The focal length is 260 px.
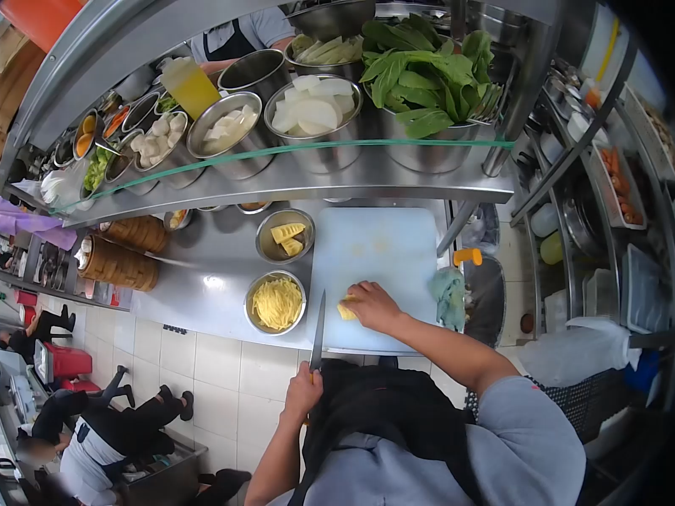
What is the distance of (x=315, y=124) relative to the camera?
25.5 centimetres

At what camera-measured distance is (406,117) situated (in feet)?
0.745

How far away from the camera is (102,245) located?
587 millimetres

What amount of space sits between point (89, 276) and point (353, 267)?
83.5 cm

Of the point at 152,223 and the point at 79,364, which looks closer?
the point at 152,223

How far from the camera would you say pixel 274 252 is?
75.1cm

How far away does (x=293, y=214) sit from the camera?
743mm

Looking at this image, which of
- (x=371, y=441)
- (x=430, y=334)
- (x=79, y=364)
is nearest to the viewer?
(x=371, y=441)

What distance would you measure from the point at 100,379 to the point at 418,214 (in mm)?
2854

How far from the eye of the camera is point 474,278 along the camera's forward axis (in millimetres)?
1199

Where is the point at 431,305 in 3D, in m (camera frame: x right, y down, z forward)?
(0.248, 0.134, 0.637)

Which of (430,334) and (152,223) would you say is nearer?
(430,334)

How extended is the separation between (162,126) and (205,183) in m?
0.137

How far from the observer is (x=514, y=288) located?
1365mm

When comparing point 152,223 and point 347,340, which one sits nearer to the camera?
point 347,340

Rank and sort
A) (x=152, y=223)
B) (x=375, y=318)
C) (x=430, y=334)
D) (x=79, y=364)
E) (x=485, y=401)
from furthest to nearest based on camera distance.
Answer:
(x=79, y=364) > (x=152, y=223) > (x=375, y=318) > (x=430, y=334) > (x=485, y=401)

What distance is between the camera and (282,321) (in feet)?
2.145

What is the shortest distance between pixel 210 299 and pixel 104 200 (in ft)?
1.556

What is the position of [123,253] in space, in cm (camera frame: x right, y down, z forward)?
(-72.5, -0.5, 66.8)

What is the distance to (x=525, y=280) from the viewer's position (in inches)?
49.95

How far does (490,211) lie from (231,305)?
3.844 feet

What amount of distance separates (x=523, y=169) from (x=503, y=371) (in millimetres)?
1556

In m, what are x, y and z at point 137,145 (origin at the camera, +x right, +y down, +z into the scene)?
(-0.326, -0.186, 0.311)
